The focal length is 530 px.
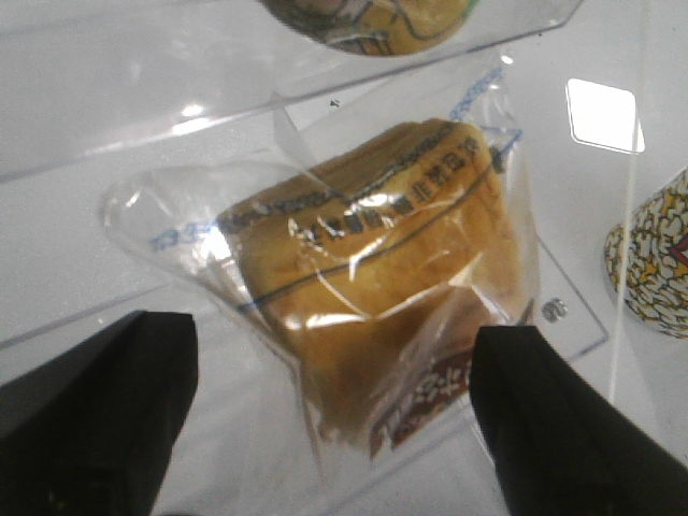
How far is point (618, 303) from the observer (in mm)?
349

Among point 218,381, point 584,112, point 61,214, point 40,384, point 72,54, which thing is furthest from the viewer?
point 584,112

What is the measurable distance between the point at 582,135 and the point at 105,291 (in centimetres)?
35.7

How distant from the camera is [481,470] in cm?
28.1

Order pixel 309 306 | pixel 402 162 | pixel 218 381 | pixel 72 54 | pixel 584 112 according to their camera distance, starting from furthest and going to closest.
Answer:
pixel 584 112 > pixel 72 54 > pixel 218 381 > pixel 402 162 > pixel 309 306

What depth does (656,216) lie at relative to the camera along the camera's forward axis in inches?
12.46

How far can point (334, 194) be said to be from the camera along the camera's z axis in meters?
0.135

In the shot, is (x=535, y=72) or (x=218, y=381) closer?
(x=218, y=381)

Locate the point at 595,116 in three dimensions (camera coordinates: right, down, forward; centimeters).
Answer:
(20.2, -9.5, 42.9)

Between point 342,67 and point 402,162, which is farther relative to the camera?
point 342,67

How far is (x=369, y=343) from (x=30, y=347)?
211 millimetres

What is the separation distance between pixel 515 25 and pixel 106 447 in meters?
0.480

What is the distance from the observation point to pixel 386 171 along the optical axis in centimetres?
14.1

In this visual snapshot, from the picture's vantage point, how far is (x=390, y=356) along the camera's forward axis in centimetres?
13.0

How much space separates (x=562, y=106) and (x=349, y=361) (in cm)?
37.3

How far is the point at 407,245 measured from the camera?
131 millimetres

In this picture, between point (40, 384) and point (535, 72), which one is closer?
point (40, 384)

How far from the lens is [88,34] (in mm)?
359

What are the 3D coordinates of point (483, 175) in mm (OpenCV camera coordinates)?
(38, -16, 144)

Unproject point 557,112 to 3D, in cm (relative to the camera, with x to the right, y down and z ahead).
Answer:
(16.9, -9.7, 42.3)

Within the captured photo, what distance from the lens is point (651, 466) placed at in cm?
7.3

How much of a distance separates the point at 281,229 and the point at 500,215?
0.061 metres

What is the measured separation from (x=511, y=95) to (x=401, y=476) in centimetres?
29.7
